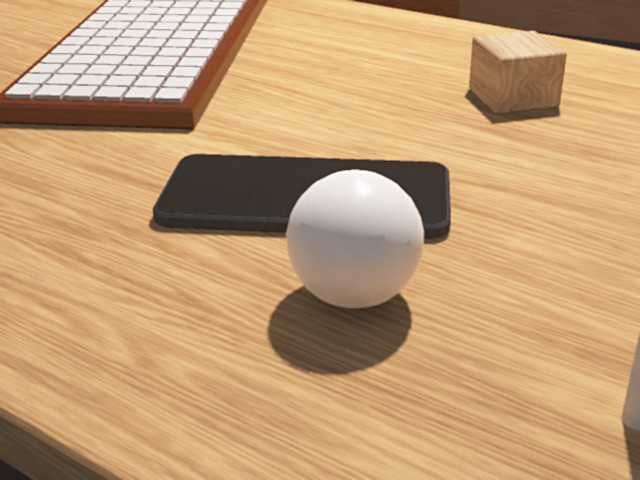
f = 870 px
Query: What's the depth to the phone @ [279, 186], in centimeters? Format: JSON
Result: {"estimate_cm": 44.6}
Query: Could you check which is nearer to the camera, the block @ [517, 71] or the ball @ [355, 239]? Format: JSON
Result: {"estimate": "ball"}
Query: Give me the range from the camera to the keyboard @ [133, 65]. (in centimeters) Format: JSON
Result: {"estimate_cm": 58.2}
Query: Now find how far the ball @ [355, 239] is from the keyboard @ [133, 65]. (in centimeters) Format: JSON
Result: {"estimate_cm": 30.8}
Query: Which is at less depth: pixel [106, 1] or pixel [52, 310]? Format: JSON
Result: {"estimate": "pixel [52, 310]"}
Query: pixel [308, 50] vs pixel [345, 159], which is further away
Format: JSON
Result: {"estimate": "pixel [308, 50]"}
